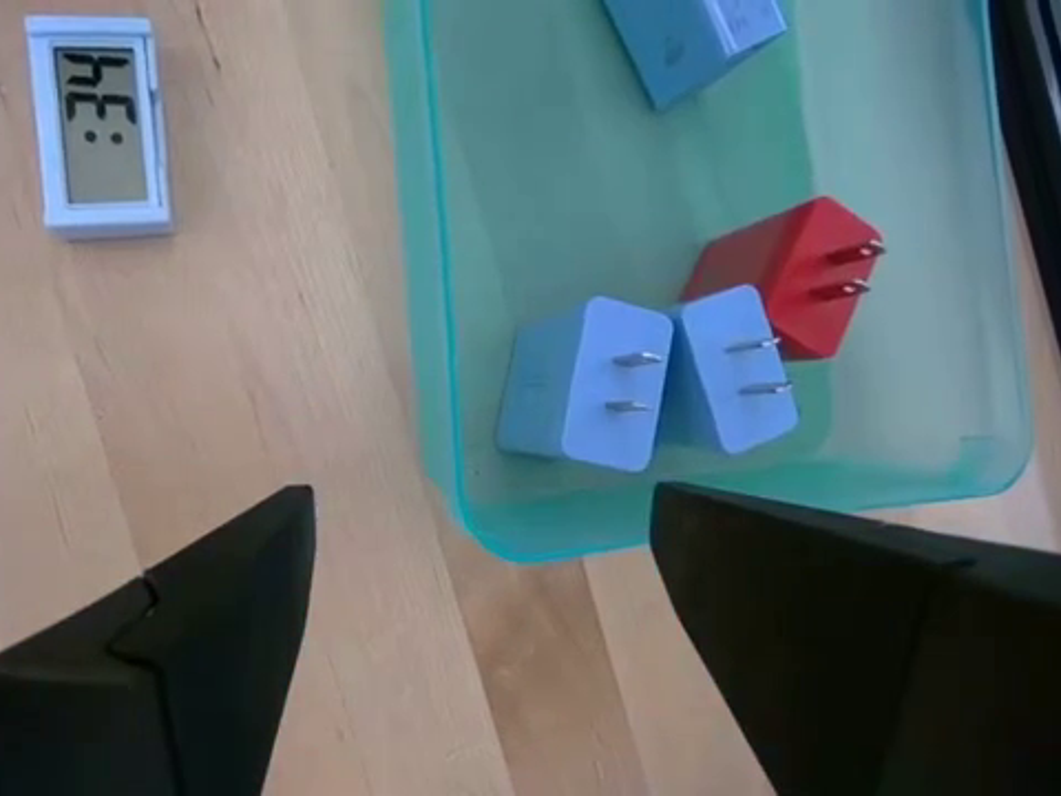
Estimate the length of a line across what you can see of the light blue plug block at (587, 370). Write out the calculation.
Physical size ≈ 4.6 cm
Edge pixels: (572, 459), (600, 296)
Apparent size = √((600 − 572)² + (459 − 296)²) = 165 px
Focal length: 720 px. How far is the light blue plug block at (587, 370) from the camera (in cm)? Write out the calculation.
Depth = focal length × physical size ÷ apparent size = 720 × 4.6 ÷ 165 = 20.1 cm
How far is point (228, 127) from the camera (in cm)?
23.3
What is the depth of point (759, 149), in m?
0.280
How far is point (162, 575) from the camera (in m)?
0.074
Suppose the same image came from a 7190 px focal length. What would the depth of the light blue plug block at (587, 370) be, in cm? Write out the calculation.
Depth = focal length × physical size ÷ apparent size = 7190 × 4.6 ÷ 165 = 200.4 cm
